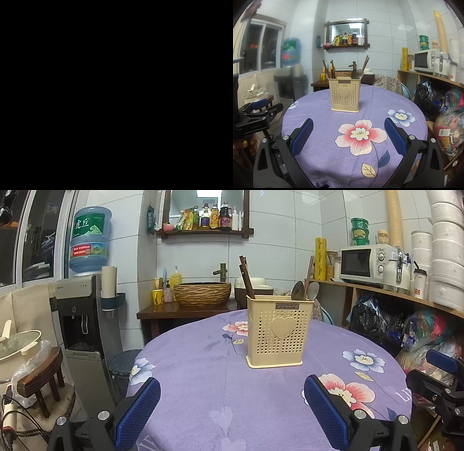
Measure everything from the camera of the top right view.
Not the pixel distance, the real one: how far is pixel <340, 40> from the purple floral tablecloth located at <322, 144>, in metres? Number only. 1.429
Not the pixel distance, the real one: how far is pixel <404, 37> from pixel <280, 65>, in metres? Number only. 2.095
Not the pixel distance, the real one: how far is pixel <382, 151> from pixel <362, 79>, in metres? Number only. 0.851
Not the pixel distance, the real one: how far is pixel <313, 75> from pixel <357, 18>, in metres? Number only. 1.252
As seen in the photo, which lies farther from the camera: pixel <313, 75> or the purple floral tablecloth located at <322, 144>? pixel <313, 75>
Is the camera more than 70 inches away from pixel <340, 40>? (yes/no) no
